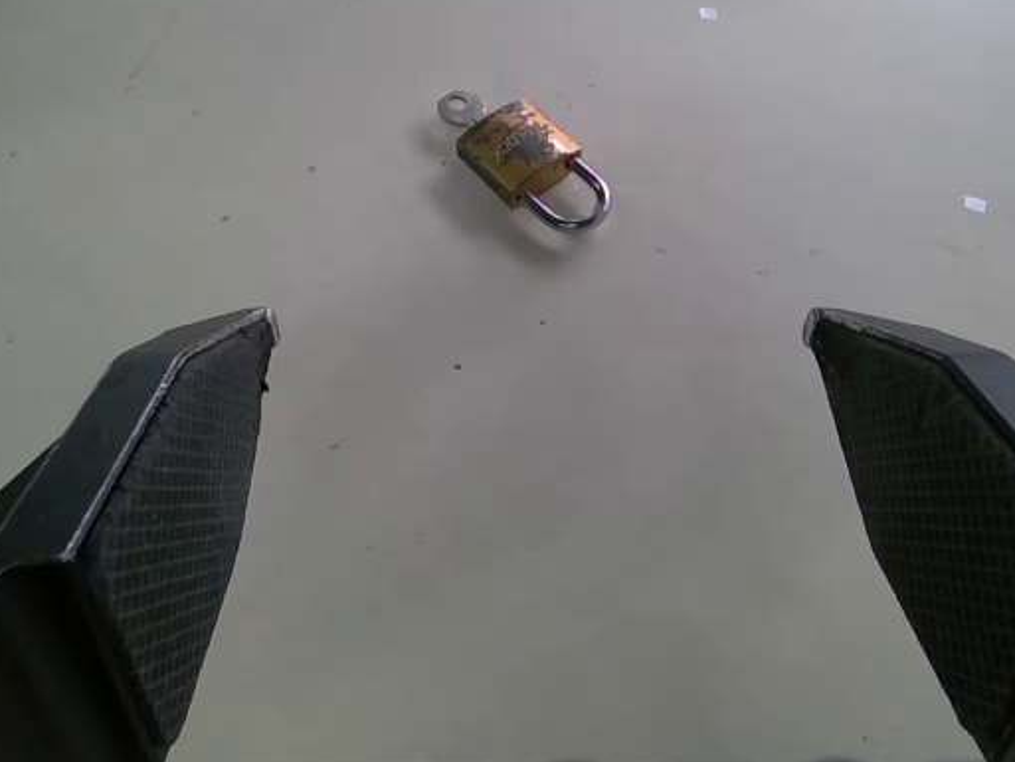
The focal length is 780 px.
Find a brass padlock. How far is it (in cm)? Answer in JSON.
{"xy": [513, 145], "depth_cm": 19.8}
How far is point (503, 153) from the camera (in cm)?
19.8
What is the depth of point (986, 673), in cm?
6.7
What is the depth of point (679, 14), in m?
0.233
